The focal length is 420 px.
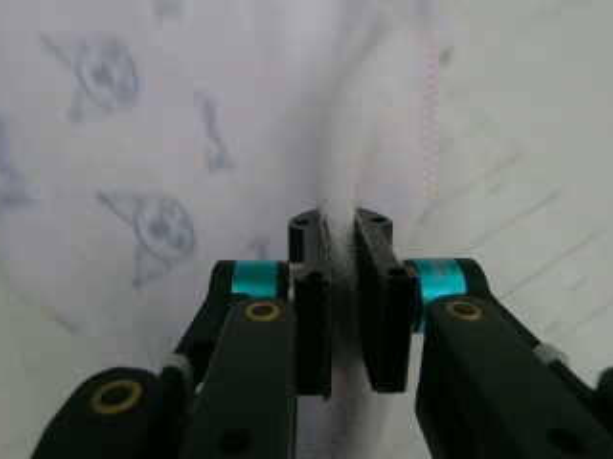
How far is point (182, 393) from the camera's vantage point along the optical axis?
0.060m

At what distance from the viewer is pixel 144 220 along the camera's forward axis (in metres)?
0.146

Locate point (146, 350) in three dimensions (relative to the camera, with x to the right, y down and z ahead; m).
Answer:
(-0.048, 0.037, 0.123)

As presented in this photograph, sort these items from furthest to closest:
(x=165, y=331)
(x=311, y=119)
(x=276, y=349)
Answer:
(x=311, y=119), (x=165, y=331), (x=276, y=349)

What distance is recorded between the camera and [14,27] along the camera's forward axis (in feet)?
0.517

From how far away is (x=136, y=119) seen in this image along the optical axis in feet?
0.529

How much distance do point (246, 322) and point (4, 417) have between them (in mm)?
119

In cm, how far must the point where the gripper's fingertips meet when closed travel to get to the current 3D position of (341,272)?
1.2

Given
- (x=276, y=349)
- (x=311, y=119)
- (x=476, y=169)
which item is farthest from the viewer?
(x=476, y=169)

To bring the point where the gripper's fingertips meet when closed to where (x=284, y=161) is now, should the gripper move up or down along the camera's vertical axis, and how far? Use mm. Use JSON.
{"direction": "up", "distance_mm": 31}

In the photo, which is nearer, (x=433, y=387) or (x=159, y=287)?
(x=433, y=387)

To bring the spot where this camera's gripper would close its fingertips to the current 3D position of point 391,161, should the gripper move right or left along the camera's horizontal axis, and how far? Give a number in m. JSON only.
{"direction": "right", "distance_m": 0.024}

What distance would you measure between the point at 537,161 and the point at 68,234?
185 millimetres

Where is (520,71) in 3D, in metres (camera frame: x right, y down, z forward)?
(0.101, -0.075, 0.200)

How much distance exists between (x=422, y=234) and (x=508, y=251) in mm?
32

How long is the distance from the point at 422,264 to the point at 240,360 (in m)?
0.044

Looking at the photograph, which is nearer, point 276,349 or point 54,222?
point 276,349

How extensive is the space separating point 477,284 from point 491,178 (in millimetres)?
104

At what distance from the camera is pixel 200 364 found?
69 mm

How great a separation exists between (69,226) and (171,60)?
77mm

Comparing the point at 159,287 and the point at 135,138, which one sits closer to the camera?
the point at 159,287

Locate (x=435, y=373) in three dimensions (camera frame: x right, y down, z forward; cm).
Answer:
(2.1, 2.4, 6.8)

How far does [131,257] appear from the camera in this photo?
139mm

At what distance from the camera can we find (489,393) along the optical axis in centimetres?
5.3

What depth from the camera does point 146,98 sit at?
16.3 centimetres

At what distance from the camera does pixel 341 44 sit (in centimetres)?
16.6

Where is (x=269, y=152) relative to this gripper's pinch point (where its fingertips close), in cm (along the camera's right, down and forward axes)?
(-1.9, -3.5, 4.2)
